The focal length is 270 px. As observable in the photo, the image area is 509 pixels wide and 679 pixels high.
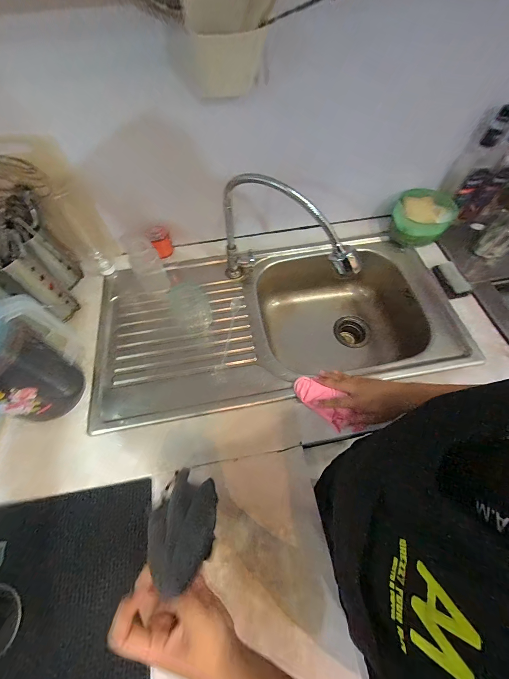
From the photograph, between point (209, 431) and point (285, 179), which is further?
point (285, 179)

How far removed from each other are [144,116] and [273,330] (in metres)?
0.60

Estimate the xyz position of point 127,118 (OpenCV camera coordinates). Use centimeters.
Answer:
(-28.6, -49.6, 61.5)

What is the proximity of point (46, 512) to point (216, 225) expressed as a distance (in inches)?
31.66

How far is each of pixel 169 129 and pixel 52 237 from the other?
14.91 inches

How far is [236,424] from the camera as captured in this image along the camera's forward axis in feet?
1.79

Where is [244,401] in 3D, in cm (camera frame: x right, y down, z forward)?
(-2.2, 12.9, 56.6)

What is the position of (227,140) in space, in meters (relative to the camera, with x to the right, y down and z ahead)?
(-0.064, -0.466, 0.642)

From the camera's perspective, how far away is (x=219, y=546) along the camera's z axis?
1.495 ft

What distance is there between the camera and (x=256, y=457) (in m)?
0.52

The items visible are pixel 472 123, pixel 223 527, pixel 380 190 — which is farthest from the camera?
pixel 380 190

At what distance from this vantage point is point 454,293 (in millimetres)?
687

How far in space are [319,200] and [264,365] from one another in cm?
50.1

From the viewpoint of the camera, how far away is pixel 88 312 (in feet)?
2.26

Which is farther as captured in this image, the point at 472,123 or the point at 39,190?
the point at 472,123

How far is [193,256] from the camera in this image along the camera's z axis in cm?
78.9

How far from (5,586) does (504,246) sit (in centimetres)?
122.0

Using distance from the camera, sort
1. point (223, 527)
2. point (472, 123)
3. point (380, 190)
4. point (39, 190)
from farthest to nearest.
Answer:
1. point (380, 190)
2. point (472, 123)
3. point (39, 190)
4. point (223, 527)

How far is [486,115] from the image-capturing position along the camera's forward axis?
2.006ft

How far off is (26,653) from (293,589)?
412 millimetres

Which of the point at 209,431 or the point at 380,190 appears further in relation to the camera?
the point at 380,190

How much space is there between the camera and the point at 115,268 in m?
0.74

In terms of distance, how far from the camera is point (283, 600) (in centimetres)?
42.4
